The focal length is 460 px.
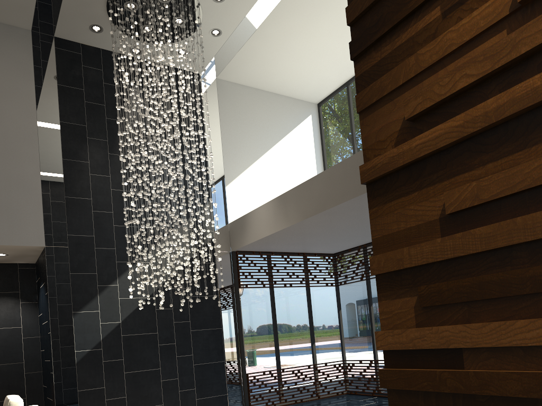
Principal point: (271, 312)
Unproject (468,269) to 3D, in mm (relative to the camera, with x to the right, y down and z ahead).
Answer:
(404, -88, 933)

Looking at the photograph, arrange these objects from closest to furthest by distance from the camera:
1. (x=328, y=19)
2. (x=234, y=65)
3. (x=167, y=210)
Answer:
(x=167, y=210) < (x=328, y=19) < (x=234, y=65)

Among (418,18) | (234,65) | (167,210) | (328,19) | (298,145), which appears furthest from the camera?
(298,145)

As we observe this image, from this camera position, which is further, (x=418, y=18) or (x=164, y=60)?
(x=164, y=60)

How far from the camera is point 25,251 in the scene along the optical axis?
6.56 m

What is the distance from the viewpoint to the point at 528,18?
813 mm

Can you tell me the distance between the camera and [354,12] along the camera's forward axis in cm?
115

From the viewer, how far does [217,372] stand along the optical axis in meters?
7.62

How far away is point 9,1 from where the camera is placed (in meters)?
5.97

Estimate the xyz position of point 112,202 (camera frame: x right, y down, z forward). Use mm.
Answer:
(-2408, -1677, 6932)

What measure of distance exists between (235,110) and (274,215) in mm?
2786

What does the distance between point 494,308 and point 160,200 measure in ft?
20.7

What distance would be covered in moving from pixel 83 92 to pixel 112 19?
1.09m

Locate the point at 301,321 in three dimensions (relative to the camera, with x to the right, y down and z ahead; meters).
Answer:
(0.58, 0.16, 8.64)

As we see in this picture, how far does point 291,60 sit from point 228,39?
122 centimetres

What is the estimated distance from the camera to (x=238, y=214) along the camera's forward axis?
8.12 metres

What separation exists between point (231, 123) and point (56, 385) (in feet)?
17.4

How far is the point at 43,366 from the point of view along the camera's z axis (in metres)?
7.16

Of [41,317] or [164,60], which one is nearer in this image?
[164,60]

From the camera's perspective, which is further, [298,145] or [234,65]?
[298,145]

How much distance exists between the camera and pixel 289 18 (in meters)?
6.77

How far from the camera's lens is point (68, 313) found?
21.2 ft

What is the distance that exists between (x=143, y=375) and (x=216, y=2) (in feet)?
17.8
